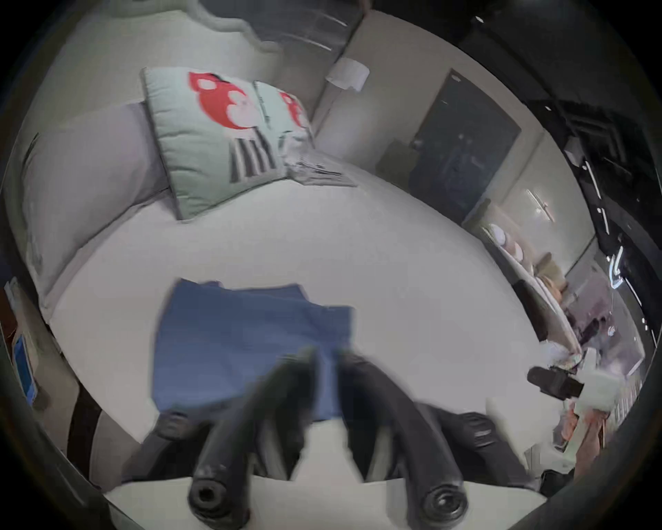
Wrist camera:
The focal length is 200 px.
| the spot at pixel <401, 342> depth value | 12.3 inches |
| depth order the spot at pixel <426, 306> vs the spot at pixel <465, 193> - farther | The spot at pixel <465, 193> |
| d(the spot at pixel <426, 306>, the spot at pixel <465, 193>) | 120.3 inches |
| spatial distance the spot at pixel <391, 167> to the spot at pixel <305, 143> | 55.8 inches |
| the spot at pixel <391, 167> z-depth | 72.0 inches |
| depth of the spot at pixel <303, 229> | 17.3 inches |
| the spot at pixel <411, 359> or the spot at pixel <305, 143> in front | The spot at pixel <411, 359> |
